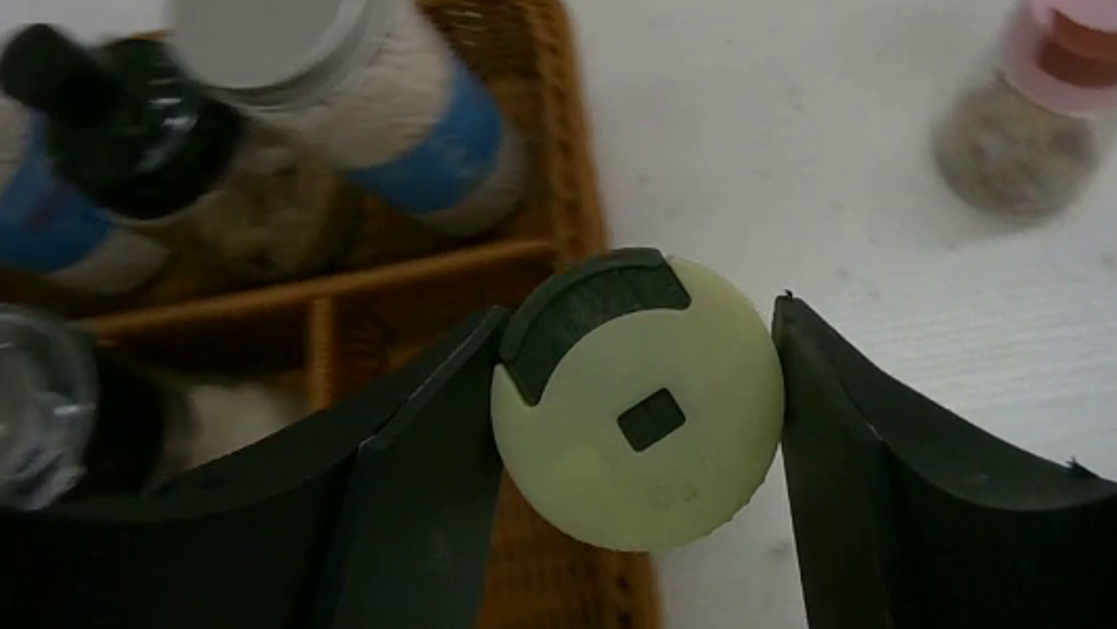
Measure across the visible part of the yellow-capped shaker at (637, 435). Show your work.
Actual size ≈ 4.5 cm
Edge pixels: (637, 250), (637, 550)
Size in the image = 550 − 250 = 300 px
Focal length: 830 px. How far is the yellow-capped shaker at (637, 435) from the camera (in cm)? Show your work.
Depth = focal length × actual size / size in the image = 830 × 4.5 / 300 = 12.4 cm
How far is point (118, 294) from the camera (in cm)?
35.8
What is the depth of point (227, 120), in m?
0.272
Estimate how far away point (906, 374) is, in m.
0.317
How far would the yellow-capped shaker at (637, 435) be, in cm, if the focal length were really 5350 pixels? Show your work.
Depth = focal length × actual size / size in the image = 5350 × 4.5 / 300 = 80.2 cm
